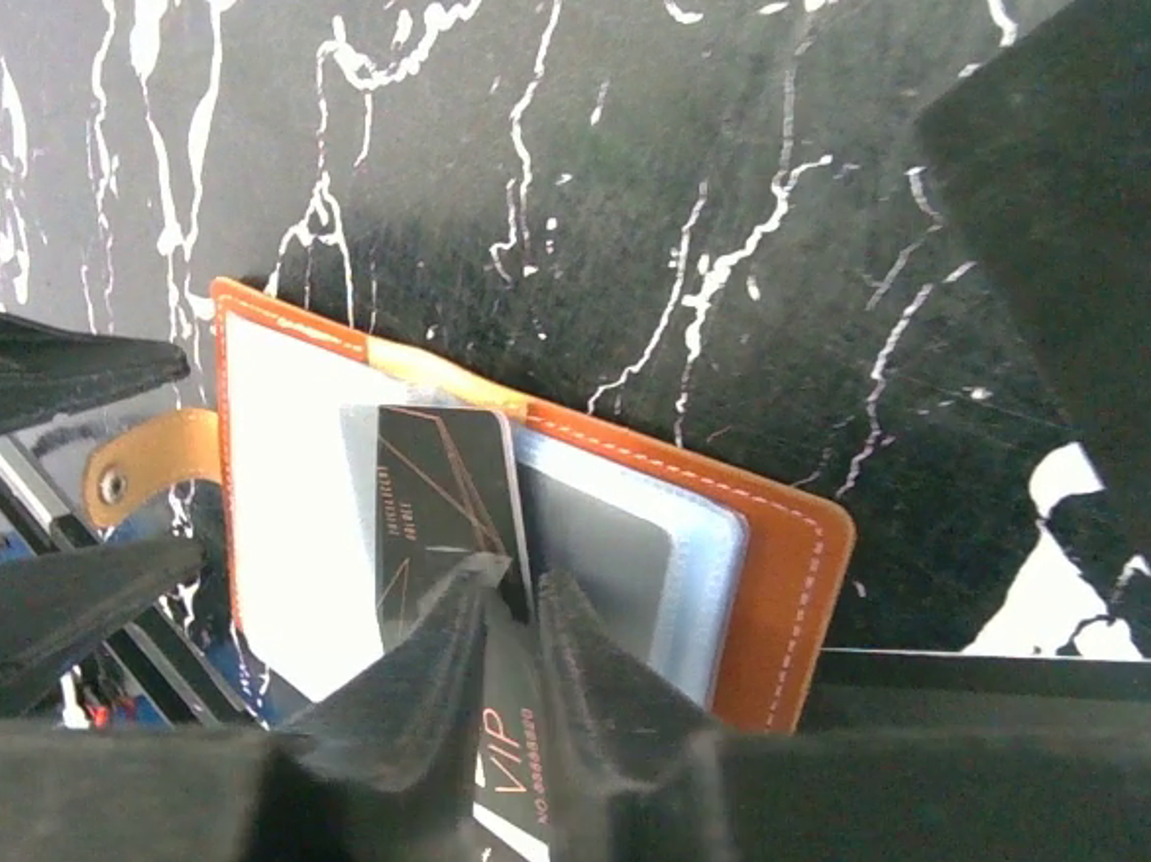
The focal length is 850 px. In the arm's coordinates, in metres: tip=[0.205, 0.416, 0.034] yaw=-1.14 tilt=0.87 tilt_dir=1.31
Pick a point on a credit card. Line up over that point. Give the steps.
Credit card: at (442, 511)
Going straight down, the gripper lands at: (533, 576)
Offset right in the image ≈ -0.023 m
Offset up in the image ≈ 0.007 m
Image right, in the arm's axes = (cos(yaw), sin(yaw)) = (cos(-1.14), sin(-1.14)) = (0.418, -0.909)
Image up, in the arm's axes = (-sin(yaw), cos(yaw)) = (0.909, 0.418)
Move = offset right × image right + offset up × image up = -0.023 × (0.418, -0.909) + 0.007 × (0.909, 0.418) = (-0.003, 0.024) m
Goal = tip + move = (0.205, 0.416) + (-0.003, 0.024) = (0.202, 0.440) m
Distance to move = √((-0.003)² + 0.024²) = 0.024 m
Lined up already (within 0.02 m)? 0.024 ≥ 0.02, so no
